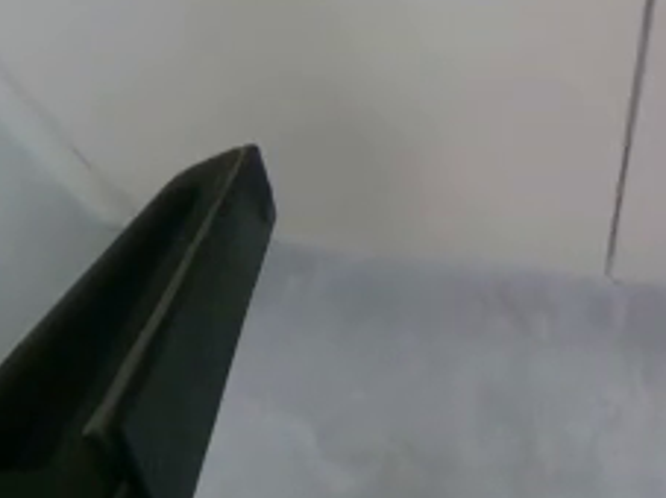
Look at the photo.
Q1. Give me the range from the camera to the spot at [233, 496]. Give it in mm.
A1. 900

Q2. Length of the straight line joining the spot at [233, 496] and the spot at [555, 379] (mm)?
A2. 310

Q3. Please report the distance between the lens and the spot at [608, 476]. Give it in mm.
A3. 833

